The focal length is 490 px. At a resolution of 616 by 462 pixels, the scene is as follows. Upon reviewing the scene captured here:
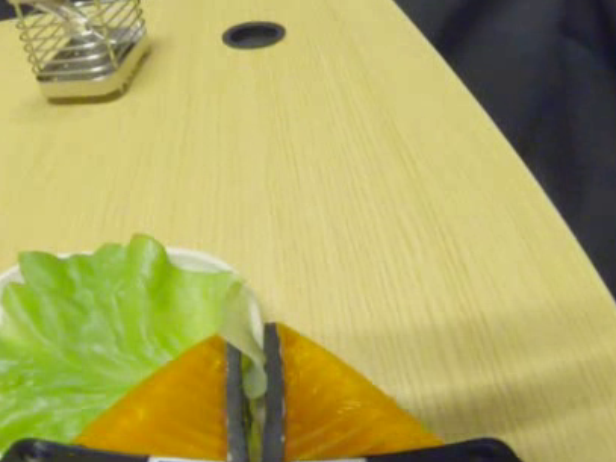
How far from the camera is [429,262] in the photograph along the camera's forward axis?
23.4cm

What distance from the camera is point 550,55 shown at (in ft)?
2.25

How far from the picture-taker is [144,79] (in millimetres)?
362

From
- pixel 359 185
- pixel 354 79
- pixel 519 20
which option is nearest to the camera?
pixel 359 185

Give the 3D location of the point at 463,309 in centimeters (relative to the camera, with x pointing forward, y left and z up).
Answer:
(21.3, -7.0, -4.4)

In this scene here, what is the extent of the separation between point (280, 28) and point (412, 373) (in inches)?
14.49

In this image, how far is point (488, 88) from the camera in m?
0.77

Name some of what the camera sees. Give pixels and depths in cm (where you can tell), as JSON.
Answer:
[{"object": "wooden table", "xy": [342, 167], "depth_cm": 28.4}, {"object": "lettuce leaf", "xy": [93, 334]}]

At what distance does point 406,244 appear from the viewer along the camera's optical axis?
24.2cm

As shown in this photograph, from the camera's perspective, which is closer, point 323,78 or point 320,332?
point 320,332

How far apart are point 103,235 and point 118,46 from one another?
198 millimetres

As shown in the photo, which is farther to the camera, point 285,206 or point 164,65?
point 164,65

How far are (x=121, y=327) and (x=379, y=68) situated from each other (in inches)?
11.61

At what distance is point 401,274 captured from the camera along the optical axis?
230 mm

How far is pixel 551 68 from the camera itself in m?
0.70

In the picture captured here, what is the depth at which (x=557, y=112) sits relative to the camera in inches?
28.80

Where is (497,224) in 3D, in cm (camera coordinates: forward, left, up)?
(24.8, -10.0, -0.1)

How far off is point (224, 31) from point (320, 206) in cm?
27.0
